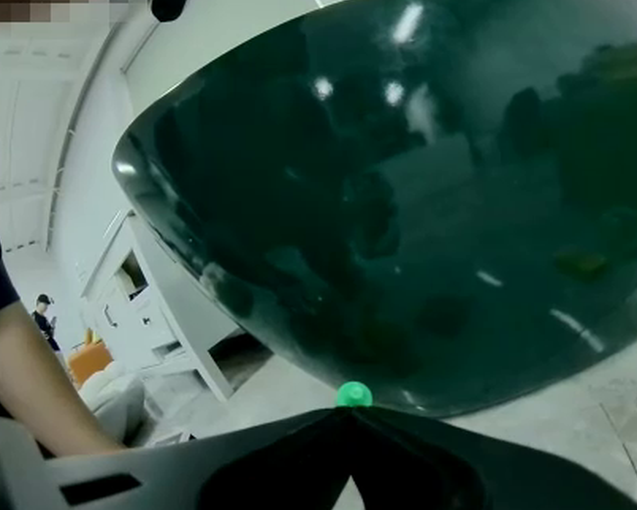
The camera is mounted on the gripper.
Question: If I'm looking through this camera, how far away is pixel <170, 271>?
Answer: 79.6 cm

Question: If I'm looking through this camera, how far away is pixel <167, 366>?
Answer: 85.6 cm

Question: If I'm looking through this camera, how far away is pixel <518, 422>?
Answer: 22.5 cm

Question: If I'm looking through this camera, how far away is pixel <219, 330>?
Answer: 87.9 cm

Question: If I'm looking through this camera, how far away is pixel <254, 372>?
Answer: 88.6 cm

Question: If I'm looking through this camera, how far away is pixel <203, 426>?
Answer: 64.8 cm

